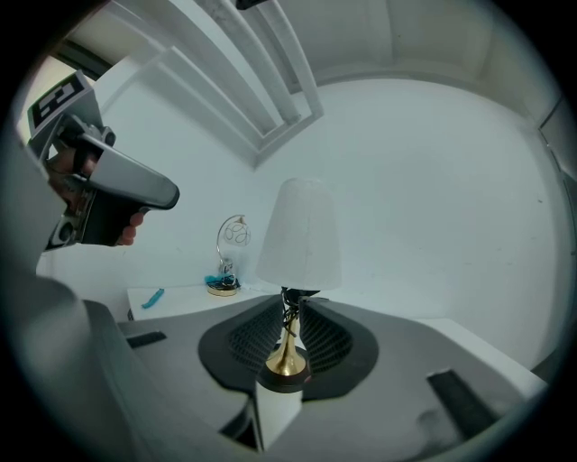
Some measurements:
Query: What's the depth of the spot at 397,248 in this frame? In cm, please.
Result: 49.9
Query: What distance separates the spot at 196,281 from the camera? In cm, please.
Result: 61.8
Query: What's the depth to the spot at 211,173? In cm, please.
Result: 66.3
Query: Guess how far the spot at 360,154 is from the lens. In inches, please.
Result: 25.3
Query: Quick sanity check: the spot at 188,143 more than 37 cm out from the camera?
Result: Yes
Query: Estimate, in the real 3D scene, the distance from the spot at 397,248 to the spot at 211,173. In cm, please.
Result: 99.5
